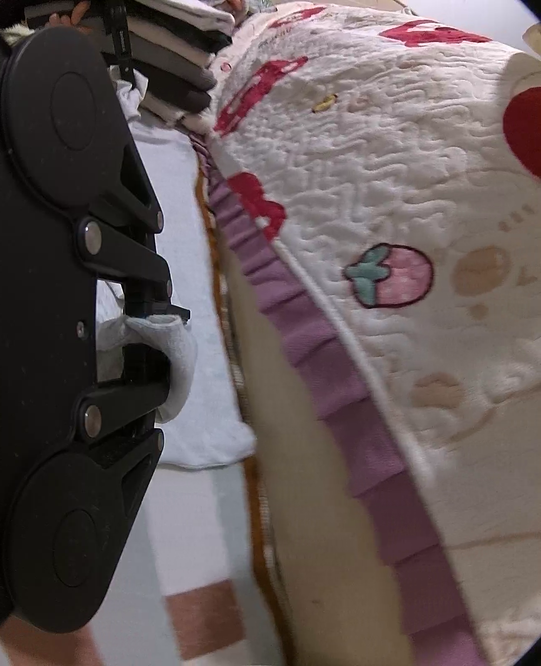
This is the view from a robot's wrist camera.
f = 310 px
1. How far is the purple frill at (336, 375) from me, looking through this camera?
22.9 cm
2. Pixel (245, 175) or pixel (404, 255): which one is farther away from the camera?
pixel (245, 175)
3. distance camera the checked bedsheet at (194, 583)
17.9 cm
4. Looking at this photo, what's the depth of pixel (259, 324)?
31.4 cm
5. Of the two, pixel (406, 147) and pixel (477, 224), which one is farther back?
pixel (406, 147)
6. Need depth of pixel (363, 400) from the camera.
20.8 cm
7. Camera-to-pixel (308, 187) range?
31.4 cm
